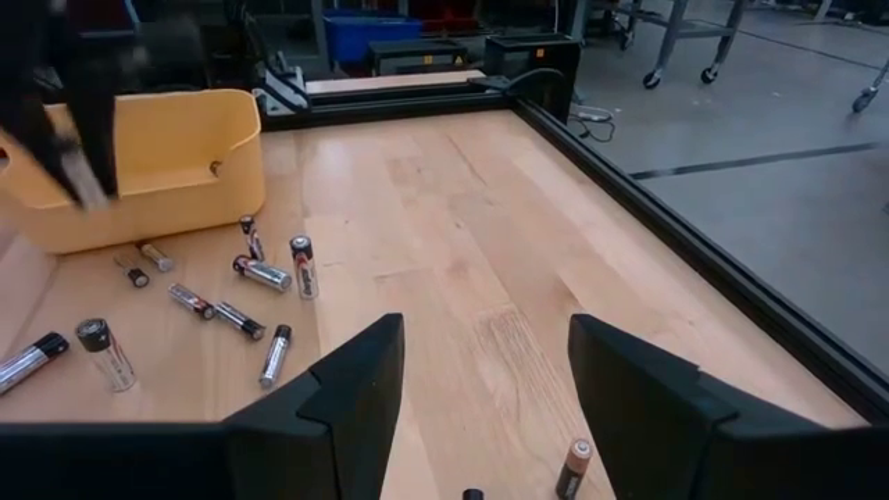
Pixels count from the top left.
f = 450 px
> Would `dist(the copper-tipped battery near (578,457)) < dist(the small dark battery near (247,224))` evaluate to true, with dist measured from the camera?
yes
> A person stands opposite the camera, facing it. Is 'reach left from the small dark battery near (247,224)' the right advice for getting the copper-tipped battery near (578,457)?
yes
> If every pixel's x is replaced by image width minus x, does the copper-tipped battery near (578,457) then sit to the right or left of the small dark battery near (247,224)?
left
> If the image were displayed upside down on a monitor, which of the copper-tipped battery near (578,457) or the small dark battery near (247,224) would a viewer see further down the screen?
the small dark battery
